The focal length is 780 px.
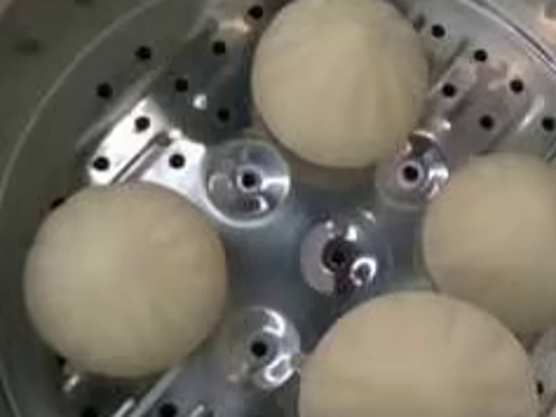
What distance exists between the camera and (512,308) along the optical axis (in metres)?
0.287

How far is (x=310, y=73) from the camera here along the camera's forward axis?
0.952 feet

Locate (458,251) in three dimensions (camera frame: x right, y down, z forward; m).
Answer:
(0.069, 0.017, 0.290)

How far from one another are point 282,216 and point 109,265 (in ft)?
0.278

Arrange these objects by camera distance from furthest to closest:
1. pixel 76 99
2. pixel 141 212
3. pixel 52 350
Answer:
pixel 76 99, pixel 52 350, pixel 141 212

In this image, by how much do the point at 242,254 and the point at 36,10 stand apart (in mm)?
120

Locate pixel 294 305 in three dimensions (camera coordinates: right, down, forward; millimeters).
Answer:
(8, 41, 323)

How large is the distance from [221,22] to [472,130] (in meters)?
0.124

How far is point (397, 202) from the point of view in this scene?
0.336 meters

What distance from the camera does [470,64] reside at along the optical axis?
1.174ft

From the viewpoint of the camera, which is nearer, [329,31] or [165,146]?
[329,31]

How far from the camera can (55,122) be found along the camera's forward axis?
34.3 centimetres

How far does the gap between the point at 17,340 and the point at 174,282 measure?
0.075m

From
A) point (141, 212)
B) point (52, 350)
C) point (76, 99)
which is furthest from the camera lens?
point (76, 99)

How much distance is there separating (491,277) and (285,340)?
0.089 meters

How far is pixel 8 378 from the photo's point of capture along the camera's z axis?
1.001 feet

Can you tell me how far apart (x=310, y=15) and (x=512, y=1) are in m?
0.108

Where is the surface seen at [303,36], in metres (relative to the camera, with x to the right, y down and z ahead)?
(0.011, -0.063, 0.292)

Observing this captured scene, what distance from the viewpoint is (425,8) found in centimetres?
36.7

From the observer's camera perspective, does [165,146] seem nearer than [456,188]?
No

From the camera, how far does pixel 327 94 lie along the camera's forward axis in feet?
0.954

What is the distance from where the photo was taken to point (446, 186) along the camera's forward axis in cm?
30.8

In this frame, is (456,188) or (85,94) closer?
(456,188)
